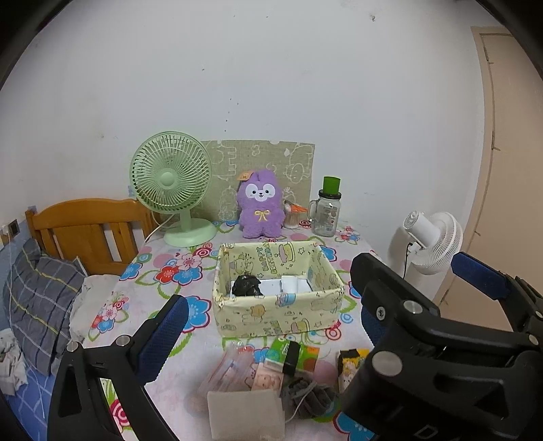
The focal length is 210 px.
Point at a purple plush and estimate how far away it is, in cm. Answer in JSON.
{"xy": [259, 195], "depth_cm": 61.8}
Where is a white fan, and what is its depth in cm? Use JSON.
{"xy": [436, 234], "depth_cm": 65.8}
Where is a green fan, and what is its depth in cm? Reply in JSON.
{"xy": [170, 167], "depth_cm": 42.5}
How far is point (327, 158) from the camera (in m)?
0.68
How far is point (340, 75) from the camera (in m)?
0.54
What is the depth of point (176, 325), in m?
0.09
